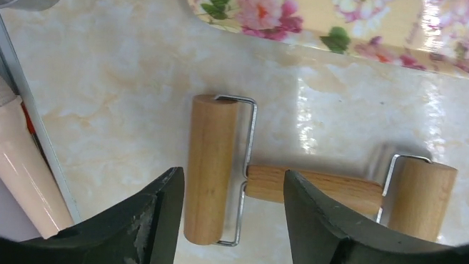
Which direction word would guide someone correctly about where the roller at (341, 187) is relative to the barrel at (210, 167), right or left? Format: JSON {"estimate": "right"}
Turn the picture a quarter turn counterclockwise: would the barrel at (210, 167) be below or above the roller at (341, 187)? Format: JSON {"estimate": "below"}
